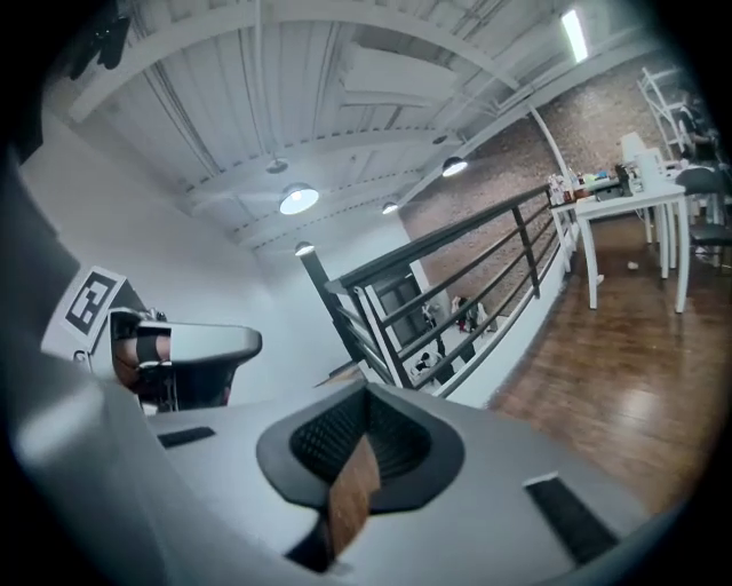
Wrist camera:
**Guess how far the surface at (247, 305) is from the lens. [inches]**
119 inches.

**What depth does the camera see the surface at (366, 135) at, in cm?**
235 centimeters.

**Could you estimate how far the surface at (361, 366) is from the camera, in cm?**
174 centimeters.

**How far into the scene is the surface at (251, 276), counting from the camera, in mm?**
3886 millimeters.

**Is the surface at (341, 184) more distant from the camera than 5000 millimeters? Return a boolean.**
False

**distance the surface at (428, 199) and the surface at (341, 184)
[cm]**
299 centimeters.

